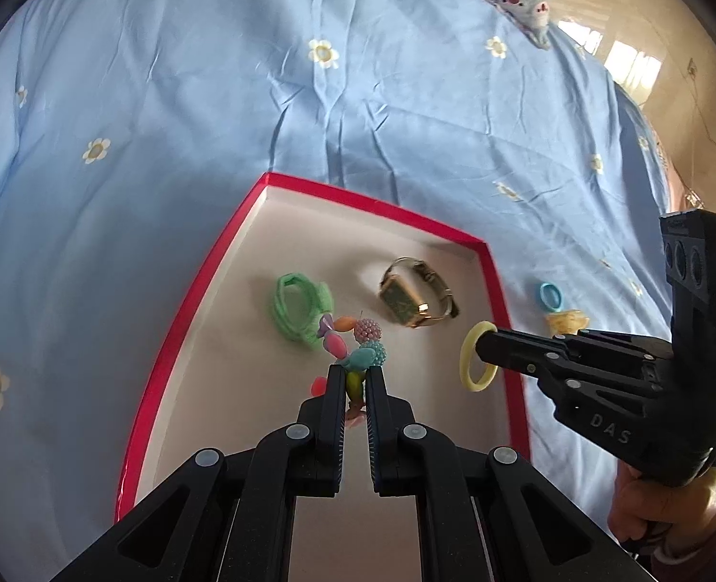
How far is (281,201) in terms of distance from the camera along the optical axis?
24.0cm

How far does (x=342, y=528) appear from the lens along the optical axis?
11.4cm

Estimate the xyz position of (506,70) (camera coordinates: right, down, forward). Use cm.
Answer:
(26.7, -39.8, 36.9)

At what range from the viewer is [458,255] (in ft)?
0.873

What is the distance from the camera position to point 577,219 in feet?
1.388

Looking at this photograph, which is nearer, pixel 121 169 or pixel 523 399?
pixel 523 399

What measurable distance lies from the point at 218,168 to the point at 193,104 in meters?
0.114

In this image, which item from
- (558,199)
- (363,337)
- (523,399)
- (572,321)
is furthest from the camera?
(558,199)

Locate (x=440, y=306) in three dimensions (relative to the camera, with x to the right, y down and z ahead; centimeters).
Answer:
(6.3, 1.2, 22.1)

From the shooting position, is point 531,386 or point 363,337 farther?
point 531,386

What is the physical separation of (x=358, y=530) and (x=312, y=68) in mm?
446

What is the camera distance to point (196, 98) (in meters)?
0.274

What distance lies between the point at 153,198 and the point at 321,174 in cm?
18.6

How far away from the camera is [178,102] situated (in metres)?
0.269

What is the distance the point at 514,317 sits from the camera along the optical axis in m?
0.245

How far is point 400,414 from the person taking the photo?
9.0cm

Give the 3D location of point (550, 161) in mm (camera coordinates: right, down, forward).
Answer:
(363, -247, 432)

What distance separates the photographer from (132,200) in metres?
0.222

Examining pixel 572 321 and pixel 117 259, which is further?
pixel 572 321

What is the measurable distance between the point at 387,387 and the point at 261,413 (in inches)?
3.00

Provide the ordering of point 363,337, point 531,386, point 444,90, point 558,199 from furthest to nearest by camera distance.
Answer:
point 558,199 > point 444,90 > point 531,386 > point 363,337

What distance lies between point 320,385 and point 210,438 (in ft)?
0.222

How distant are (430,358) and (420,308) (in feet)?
0.115
